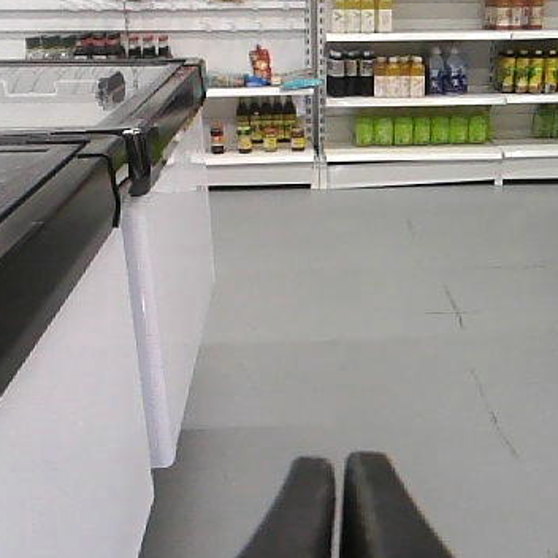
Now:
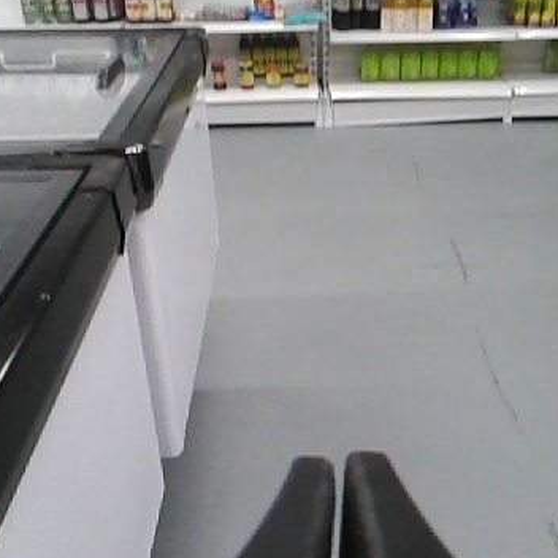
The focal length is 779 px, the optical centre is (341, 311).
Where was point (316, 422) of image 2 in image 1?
hidden
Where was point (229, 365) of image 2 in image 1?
[221, 401]
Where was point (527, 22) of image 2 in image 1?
[515, 89]
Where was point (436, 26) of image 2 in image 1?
[428, 92]
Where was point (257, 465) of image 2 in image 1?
[249, 496]
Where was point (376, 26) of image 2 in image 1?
[370, 92]
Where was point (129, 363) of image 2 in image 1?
[120, 344]
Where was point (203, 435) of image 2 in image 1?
[194, 467]
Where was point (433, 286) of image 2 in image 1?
[428, 329]
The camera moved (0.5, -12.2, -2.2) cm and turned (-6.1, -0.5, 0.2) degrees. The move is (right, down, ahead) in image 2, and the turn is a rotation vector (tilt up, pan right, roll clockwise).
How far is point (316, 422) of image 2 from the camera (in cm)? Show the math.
In image 1: hidden, so can't triangulate
Depth ~ 180.1 cm
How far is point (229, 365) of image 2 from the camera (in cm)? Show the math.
In image 1: (221, 401)
Lens distortion: small
With the camera's turn undone = (221, 401) rotated by (6.1, 0.5, -0.2) degrees = (229, 318)
Parallax in y = 318 - 365 = -47 px
Pixels from centre = 318 - 311 = 7 px
Depth = (focal length * move down - pixels from centre * move ahead) / parallax = (779 * (-12.2) - 7 * (-2.2)) / (-47) = (-9503.8 - (-15.4)) / (-47) = -9488.4 / (-47) = 201.9 cm
